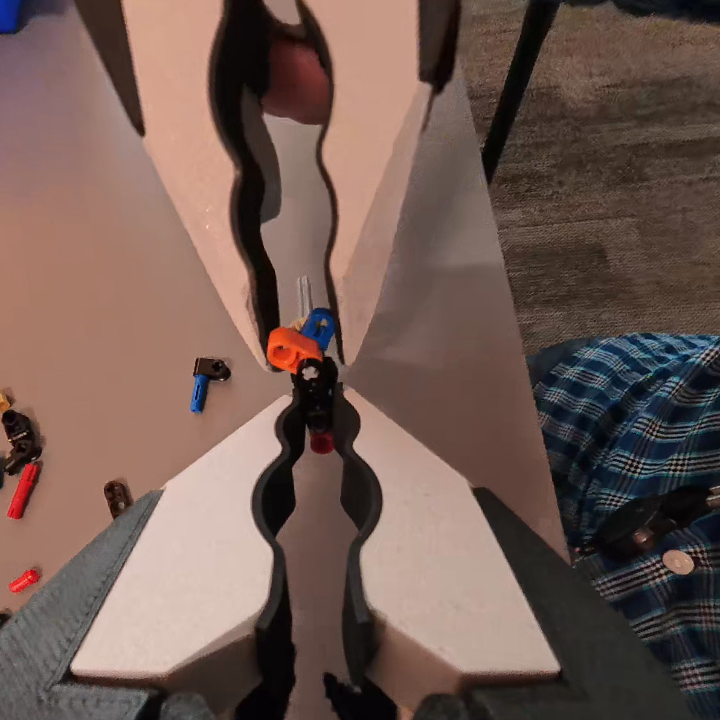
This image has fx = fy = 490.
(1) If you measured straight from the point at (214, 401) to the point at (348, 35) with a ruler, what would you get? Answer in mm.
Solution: Roughly 143 millimetres.
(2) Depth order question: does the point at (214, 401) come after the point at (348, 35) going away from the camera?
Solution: yes
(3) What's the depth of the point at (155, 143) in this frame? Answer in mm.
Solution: It's 125 millimetres away.
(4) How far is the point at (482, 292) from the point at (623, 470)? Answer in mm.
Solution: Roughly 107 millimetres in a straight line.
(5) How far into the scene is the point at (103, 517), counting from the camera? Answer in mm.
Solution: Roughly 187 millimetres.
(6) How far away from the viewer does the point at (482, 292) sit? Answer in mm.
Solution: 241 millimetres or so.
